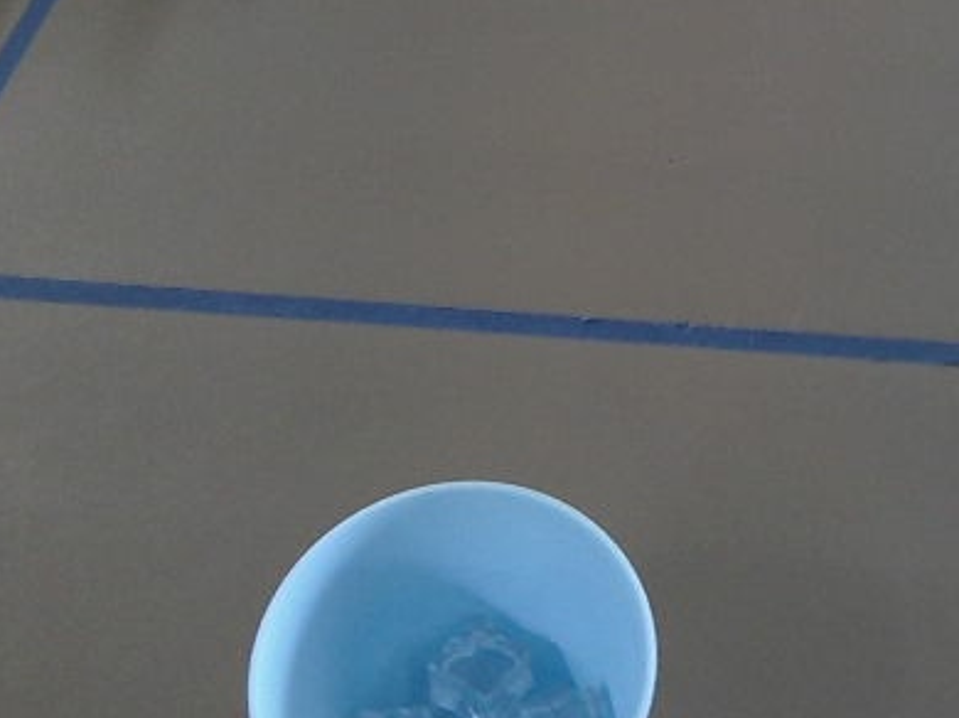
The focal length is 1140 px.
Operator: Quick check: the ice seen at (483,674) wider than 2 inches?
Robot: No
